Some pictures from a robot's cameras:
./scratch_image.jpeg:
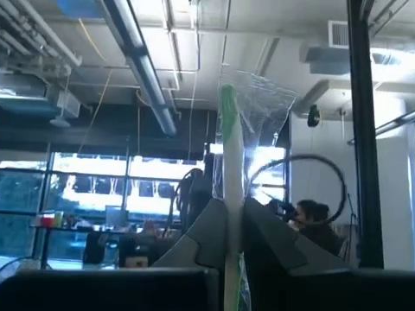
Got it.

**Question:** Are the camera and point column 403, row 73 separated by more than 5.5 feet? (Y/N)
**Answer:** Y

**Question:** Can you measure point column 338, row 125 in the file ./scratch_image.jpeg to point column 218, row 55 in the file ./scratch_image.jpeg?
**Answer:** 7.8 feet

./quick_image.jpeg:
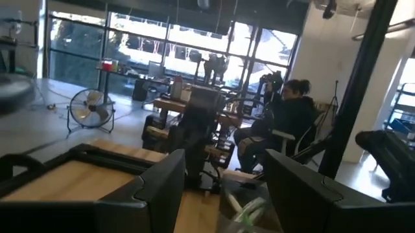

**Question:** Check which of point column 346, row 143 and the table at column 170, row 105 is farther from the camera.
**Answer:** The table at column 170, row 105

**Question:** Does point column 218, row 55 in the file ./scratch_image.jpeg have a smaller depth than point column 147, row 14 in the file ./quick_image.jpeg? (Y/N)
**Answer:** Y

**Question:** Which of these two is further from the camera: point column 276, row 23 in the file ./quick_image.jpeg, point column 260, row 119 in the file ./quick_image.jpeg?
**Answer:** Point column 276, row 23 in the file ./quick_image.jpeg

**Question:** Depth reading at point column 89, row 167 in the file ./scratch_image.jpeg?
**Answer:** 15.1 feet

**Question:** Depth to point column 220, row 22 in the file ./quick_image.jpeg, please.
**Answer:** 13.8 feet

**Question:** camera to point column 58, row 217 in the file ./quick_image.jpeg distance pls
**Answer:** 0.1 feet

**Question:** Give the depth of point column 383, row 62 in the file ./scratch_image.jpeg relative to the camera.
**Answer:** 9.0 feet

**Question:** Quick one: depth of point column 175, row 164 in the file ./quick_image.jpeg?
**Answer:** 0.3 feet

